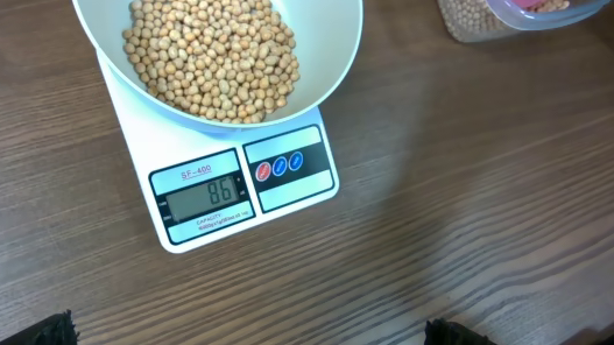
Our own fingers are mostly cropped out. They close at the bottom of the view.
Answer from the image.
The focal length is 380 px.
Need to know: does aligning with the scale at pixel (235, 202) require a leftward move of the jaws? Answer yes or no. Yes.
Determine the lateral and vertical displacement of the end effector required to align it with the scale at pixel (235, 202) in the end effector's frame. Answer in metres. Left: 0.019 m, down: 0.054 m.
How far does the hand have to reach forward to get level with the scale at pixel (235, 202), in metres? 0.190 m.
